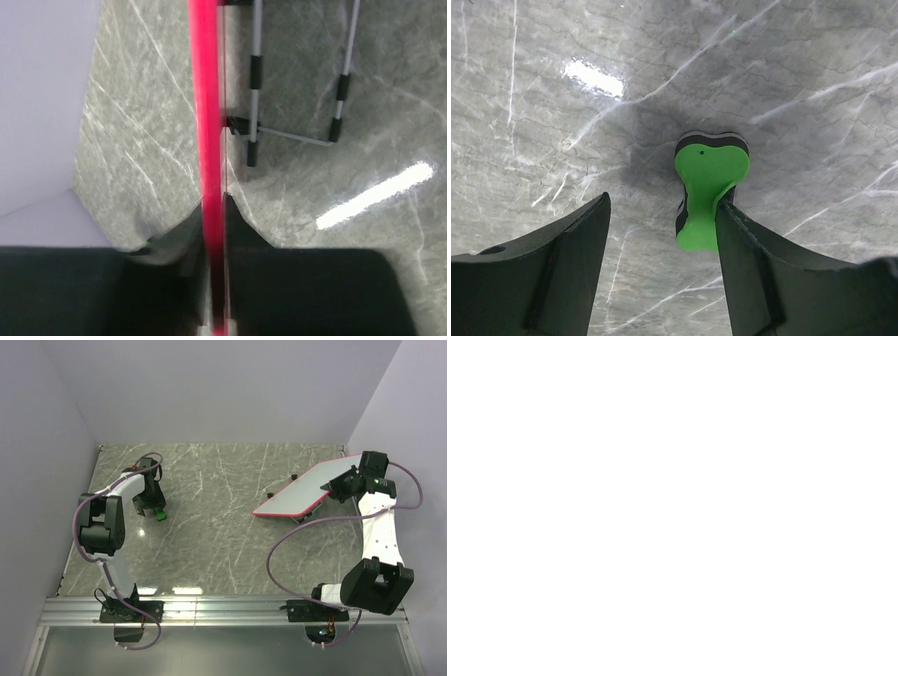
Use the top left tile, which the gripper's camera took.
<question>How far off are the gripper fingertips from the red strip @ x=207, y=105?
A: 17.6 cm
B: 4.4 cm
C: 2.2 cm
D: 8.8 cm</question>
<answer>D: 8.8 cm</answer>
